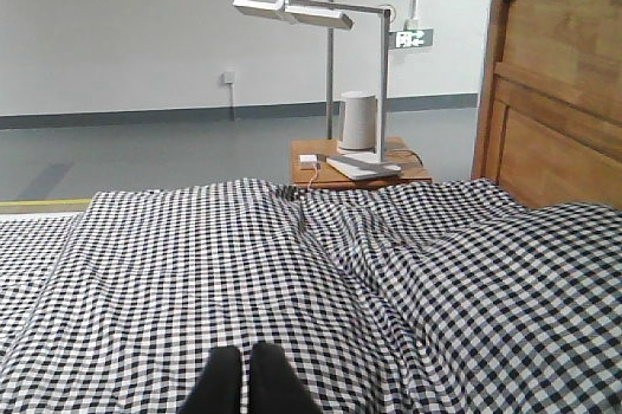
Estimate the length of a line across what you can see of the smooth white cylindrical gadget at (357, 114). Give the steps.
Physical span ≈ 18.2 cm
Opposite edges: (356, 149), (359, 91)
Apparent span = √((359 − 356)² + (149 − 91)²) = 58 px
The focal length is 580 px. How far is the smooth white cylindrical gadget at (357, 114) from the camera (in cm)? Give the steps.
Depth = focal length × physical span / apparent span = 580 × 18.2 / 58 = 182.0 cm
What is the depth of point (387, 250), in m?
1.028
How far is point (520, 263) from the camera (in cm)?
80.3
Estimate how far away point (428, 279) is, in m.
0.885
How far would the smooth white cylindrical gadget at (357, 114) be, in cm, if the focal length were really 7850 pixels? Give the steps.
Depth = focal length × physical span / apparent span = 7850 × 18.2 / 58 = 2463.3 cm
